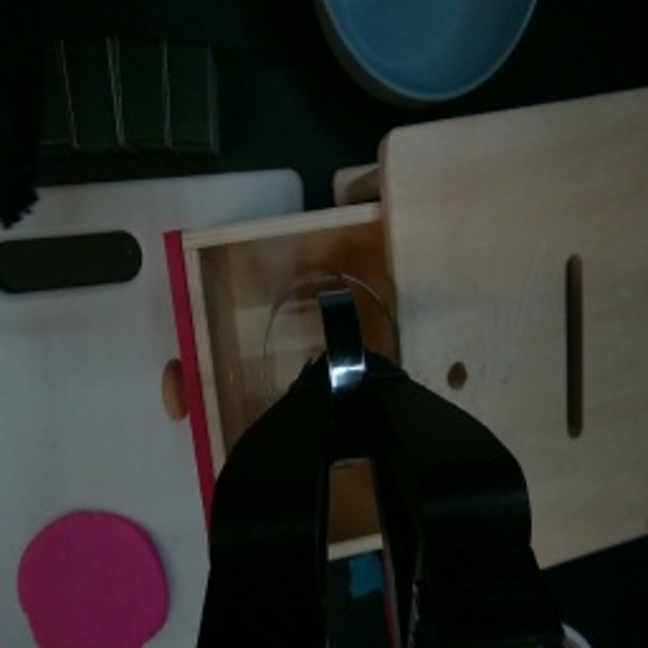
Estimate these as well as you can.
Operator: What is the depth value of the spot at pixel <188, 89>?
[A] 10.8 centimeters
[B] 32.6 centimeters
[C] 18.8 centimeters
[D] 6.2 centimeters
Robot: [C]
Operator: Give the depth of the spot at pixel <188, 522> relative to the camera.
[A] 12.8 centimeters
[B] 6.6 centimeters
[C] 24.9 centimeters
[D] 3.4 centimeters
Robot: [C]
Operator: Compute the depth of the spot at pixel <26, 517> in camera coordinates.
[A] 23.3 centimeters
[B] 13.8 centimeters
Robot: [A]
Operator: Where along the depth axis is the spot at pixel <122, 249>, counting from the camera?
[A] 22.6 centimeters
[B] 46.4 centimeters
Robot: [A]
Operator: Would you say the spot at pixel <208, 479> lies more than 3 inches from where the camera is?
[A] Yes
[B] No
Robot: [A]
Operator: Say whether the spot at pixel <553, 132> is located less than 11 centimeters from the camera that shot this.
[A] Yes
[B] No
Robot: [B]
